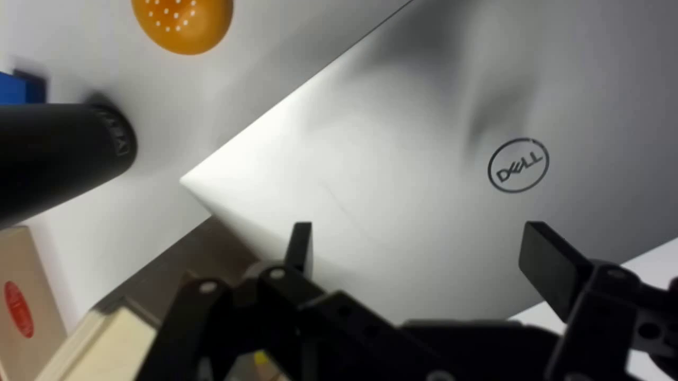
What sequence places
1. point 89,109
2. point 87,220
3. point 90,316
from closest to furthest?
point 90,316 → point 89,109 → point 87,220

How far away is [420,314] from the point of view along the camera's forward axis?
0.300 m

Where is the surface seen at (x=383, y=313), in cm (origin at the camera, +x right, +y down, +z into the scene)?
(3.3, 9.4, 30.2)

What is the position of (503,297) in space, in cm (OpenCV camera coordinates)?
(12.0, 7.8, 28.8)

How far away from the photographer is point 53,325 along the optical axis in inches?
14.21

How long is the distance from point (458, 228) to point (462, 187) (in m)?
0.031

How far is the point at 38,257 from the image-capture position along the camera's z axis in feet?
1.152

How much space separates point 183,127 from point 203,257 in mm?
104

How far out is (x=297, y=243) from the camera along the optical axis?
5.35 inches

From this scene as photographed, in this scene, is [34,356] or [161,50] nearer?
[161,50]

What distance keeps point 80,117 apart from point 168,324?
0.230 metres

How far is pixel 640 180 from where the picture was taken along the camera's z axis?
254mm

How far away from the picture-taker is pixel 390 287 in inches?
11.60

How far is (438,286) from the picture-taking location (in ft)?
0.955

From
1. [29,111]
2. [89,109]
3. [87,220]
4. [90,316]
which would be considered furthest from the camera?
[87,220]

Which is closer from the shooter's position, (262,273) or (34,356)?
(262,273)

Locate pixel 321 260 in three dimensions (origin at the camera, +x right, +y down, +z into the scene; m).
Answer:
(-0.015, 0.051, 0.287)

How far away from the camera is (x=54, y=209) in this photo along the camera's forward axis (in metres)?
0.333

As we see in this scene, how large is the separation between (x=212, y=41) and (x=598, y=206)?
285 millimetres

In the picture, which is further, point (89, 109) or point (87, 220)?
point (87, 220)

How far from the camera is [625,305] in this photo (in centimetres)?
9.3

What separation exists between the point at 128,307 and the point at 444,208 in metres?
0.200

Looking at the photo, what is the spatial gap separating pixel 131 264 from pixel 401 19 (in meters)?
0.296
